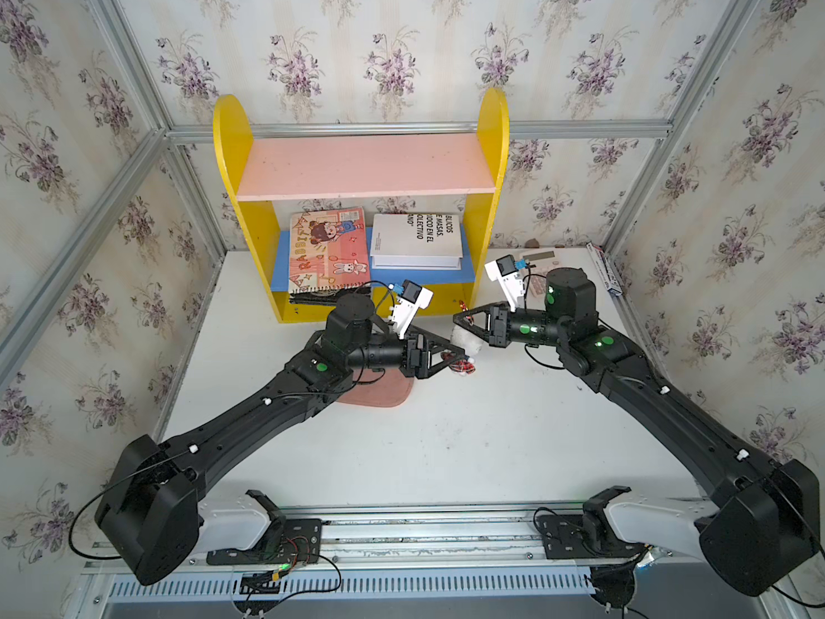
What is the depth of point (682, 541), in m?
0.509
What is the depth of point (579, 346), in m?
0.572
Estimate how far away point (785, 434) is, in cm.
73.2
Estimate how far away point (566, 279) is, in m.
0.594
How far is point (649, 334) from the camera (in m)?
1.104
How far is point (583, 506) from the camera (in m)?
0.698
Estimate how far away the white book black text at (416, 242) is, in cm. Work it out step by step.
True size ≈ 21.9 cm
Edges: (371, 242), (461, 242)
Apparent size = 461 - 371 = 90 px
Focal length ≈ 410 px
Distance = focal length × true size / apparent size = 410 × 21.9 / 90 = 99.8 cm
